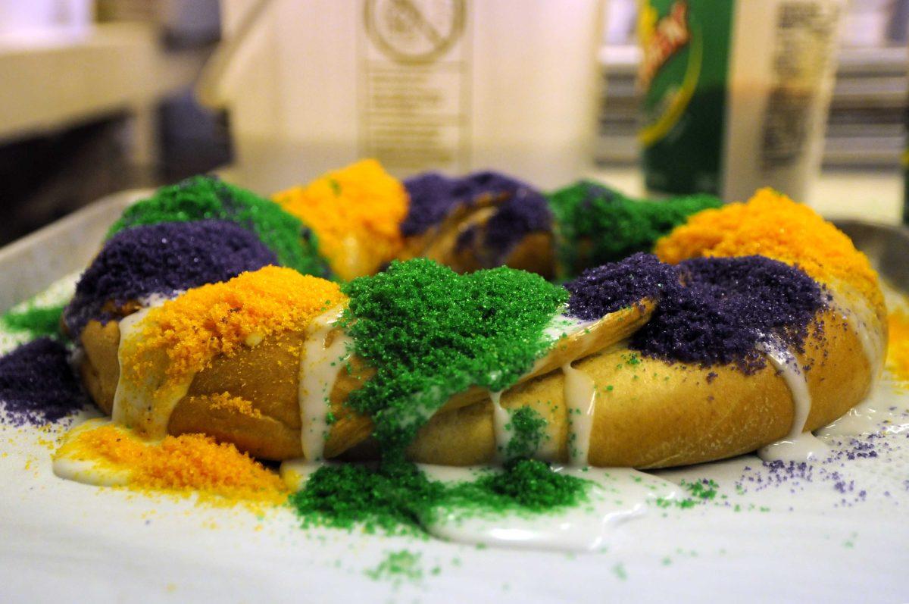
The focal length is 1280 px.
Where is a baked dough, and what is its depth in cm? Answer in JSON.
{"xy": [468, 432], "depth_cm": 49.4}
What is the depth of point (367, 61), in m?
0.727
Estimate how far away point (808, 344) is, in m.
0.518
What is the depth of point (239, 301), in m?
0.510
